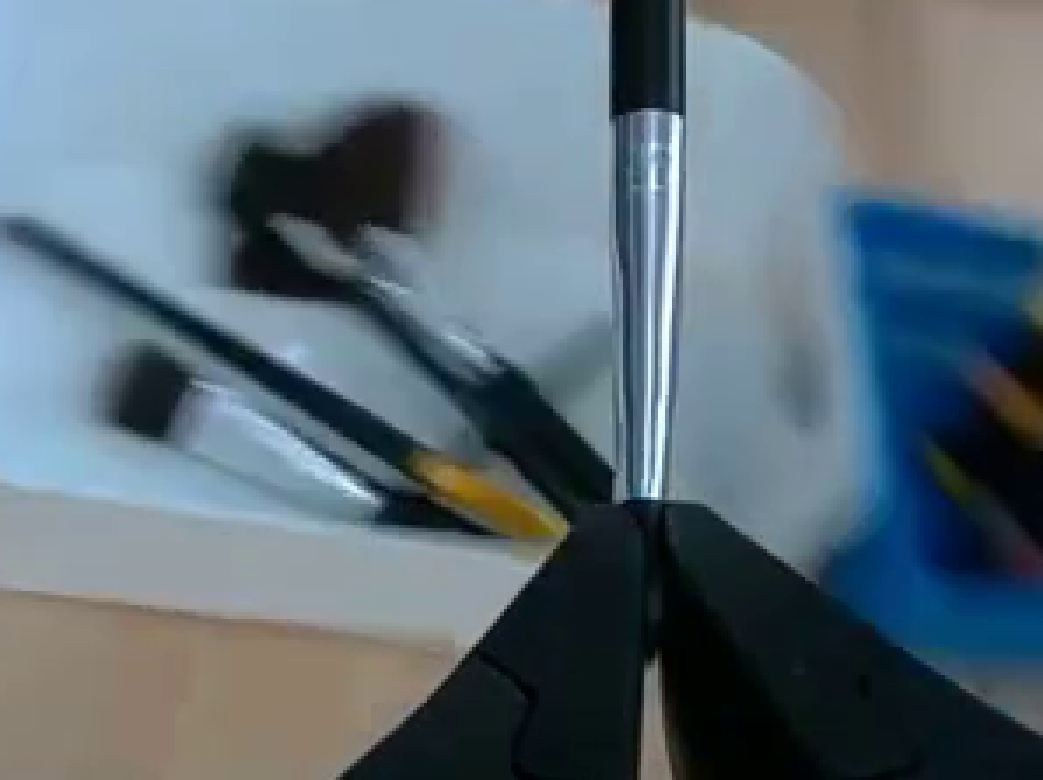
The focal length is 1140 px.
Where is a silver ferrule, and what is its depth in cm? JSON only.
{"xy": [649, 134], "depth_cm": 11.4}
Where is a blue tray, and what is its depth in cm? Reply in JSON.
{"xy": [943, 264], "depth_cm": 30.3}
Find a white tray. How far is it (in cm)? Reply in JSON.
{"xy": [134, 26], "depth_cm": 27.1}
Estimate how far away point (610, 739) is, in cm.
6.4
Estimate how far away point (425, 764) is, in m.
0.062
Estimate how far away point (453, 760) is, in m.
0.062
